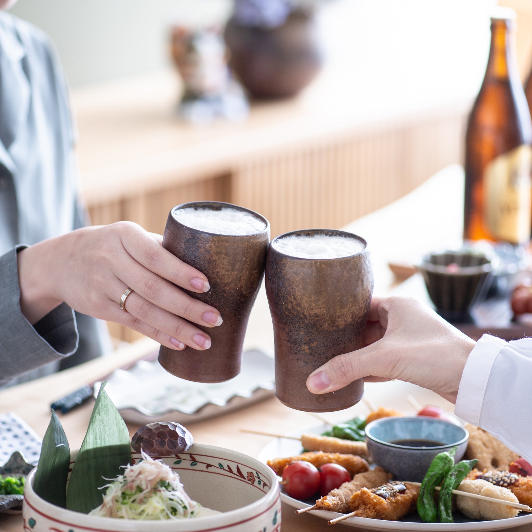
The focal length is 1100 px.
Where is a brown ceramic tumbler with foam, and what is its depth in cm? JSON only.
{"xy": [227, 277], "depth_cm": 80.6}
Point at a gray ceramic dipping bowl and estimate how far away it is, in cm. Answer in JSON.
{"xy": [410, 454], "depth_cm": 87.7}
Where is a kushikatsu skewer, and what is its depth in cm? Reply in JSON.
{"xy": [321, 442], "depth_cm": 94.0}
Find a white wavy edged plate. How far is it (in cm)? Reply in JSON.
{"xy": [186, 395], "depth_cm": 107.8}
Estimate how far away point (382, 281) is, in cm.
143.1
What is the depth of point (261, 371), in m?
1.14
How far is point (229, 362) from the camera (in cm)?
84.5
